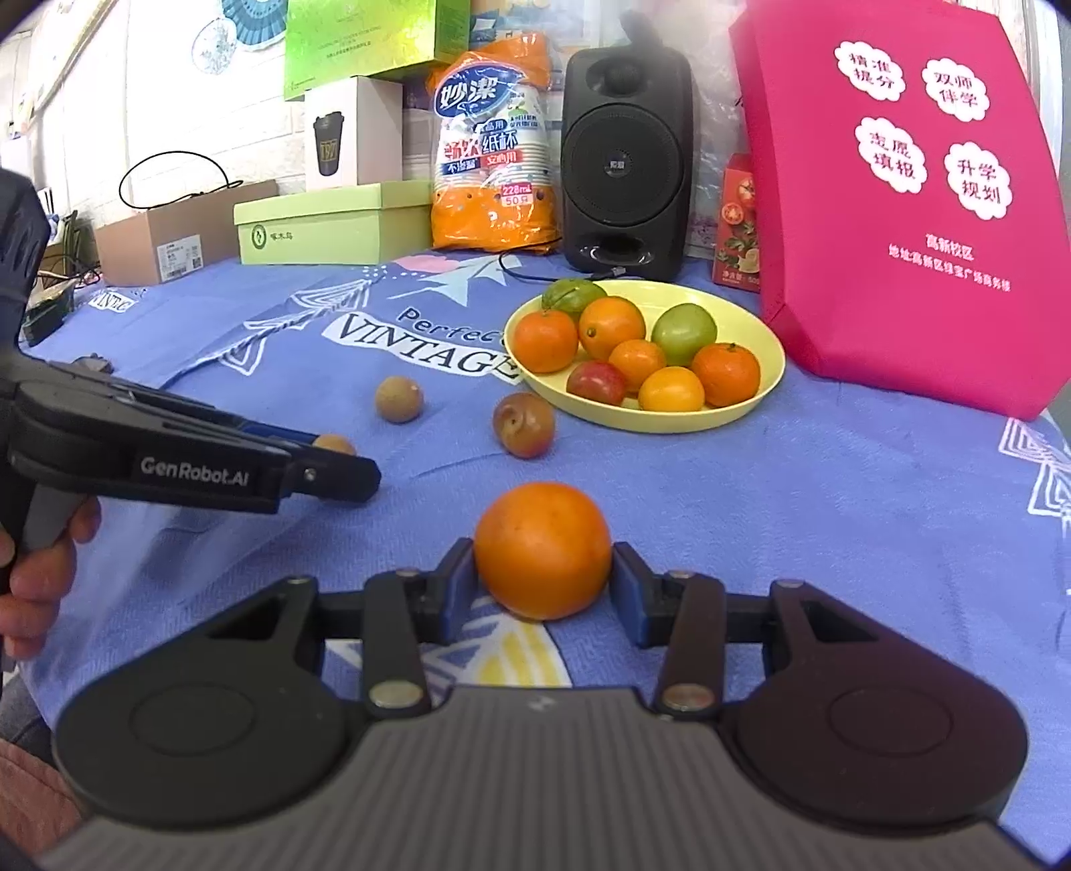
Query: Estimate the reddish-brown plum located at (x=524, y=424)'s real width, not how big it looks in the image.
Options: 0.030 m | 0.017 m
Result: 0.030 m
Query: Could you figure out which of the yellow plate located at (x=770, y=336) and the reddish-brown plum located at (x=524, y=424) is farther away?
Options: the reddish-brown plum | the yellow plate
Result: the yellow plate
